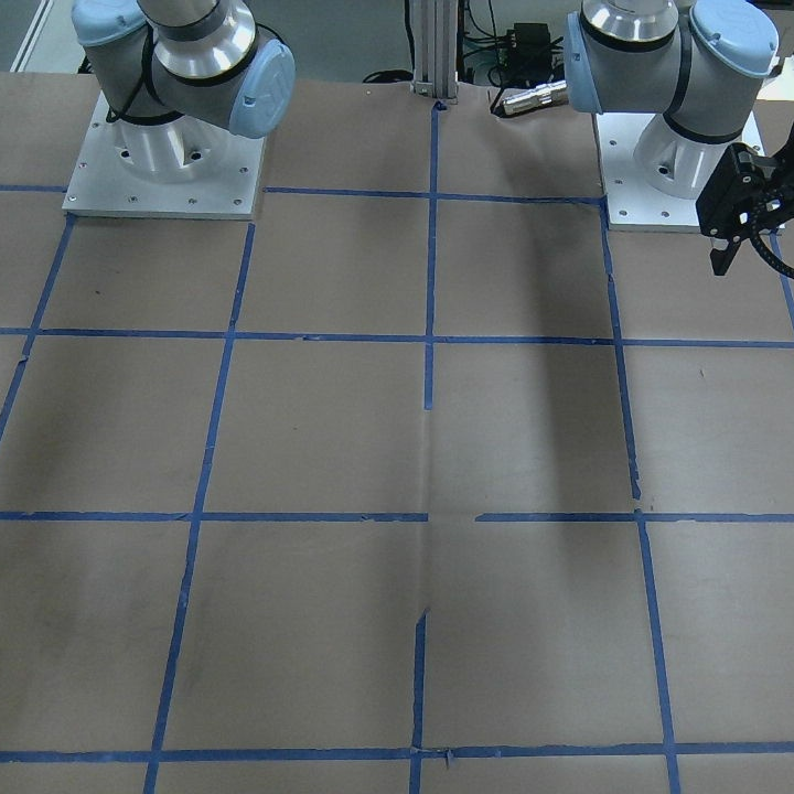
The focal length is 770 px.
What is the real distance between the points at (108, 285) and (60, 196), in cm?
17.6
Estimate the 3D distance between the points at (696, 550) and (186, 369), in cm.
63.6
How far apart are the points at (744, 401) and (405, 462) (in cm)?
42.3
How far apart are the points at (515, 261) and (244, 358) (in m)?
0.38
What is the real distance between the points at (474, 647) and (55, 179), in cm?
87.0
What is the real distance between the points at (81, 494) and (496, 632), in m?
0.48
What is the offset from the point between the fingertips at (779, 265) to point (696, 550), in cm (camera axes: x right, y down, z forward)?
1.4, 26.5, 27.9
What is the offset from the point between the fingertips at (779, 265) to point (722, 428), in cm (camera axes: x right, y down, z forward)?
6.7, 13.3, 35.6
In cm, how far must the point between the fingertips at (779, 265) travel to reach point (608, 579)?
40.0
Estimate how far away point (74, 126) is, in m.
1.13
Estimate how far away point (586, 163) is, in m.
1.14
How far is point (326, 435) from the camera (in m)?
0.90
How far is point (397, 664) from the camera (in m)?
0.77
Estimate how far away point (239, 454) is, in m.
0.88
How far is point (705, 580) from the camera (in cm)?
83.2
